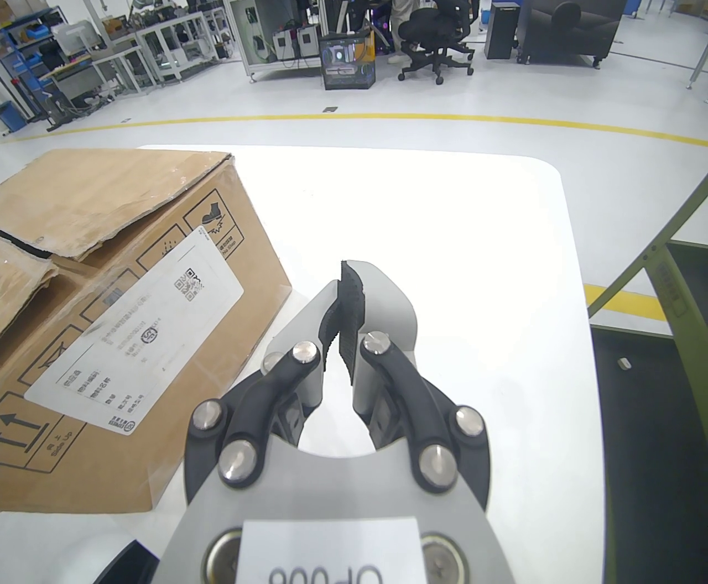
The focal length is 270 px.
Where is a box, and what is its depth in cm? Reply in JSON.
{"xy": [104, 215], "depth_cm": 15.2}
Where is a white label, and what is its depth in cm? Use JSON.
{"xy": [109, 377], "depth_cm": 14.7}
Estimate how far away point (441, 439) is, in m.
0.061
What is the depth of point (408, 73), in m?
2.532
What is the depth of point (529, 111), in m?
1.788
